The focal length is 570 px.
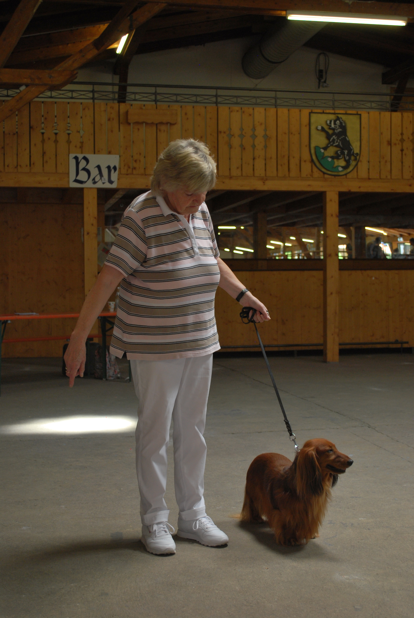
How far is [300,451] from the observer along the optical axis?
2.34m

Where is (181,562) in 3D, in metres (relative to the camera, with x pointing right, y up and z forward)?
(-0.10, -1.01, 2.27)

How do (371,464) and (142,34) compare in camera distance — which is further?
(142,34)

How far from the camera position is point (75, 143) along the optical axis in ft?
27.5

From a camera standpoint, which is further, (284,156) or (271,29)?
(271,29)

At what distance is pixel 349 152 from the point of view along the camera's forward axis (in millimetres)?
9117

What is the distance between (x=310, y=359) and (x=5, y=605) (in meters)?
8.25

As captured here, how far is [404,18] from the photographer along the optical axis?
8.03m

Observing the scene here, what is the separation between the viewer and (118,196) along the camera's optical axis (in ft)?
32.2

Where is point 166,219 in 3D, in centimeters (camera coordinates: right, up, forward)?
(-16, 36, 230)

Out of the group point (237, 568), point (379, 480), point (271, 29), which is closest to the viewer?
point (237, 568)

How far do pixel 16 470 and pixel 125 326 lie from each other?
1729mm

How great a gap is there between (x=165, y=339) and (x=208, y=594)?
94cm

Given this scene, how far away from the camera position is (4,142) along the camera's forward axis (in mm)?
8164

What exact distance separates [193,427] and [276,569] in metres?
0.64

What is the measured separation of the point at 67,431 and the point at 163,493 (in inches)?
94.1

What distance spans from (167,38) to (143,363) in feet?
36.3

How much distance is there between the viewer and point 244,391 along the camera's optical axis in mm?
6496

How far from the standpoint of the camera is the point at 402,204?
11484mm

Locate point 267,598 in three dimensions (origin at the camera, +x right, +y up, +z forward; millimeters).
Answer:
(212, -1013, 2006)

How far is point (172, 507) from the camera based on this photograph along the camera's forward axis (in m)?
2.93

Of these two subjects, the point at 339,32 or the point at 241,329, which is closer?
the point at 241,329

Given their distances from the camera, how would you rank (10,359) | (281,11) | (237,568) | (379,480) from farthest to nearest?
1. (10,359)
2. (281,11)
3. (379,480)
4. (237,568)
